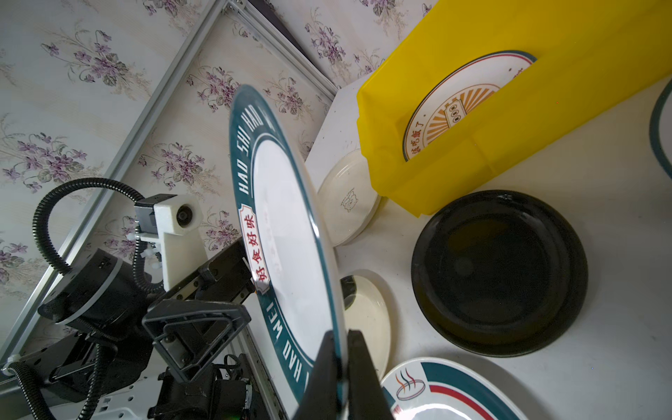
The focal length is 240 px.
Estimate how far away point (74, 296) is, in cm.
21.7
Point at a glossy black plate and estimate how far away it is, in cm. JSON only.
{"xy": [500, 266], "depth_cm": 22.8}
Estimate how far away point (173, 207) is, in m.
0.215
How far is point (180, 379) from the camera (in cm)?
19.6
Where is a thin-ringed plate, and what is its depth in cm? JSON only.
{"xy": [288, 244], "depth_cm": 15.8}
